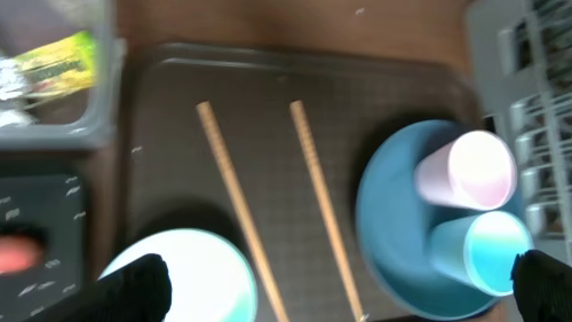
Direction to move the gripper sideways, away from the small pink cup seen at <467, 173>: left.
As the camera sees it, getting the small pink cup seen at <467, 173> to the round blue plate seen at <398, 219> takes a move of 6.5 centimeters to the left, 5.3 centimeters down and 3.2 centimeters forward.
Increasing the gripper's distance from the light blue cup seen at <211, 316> requires a lateral move to the right.
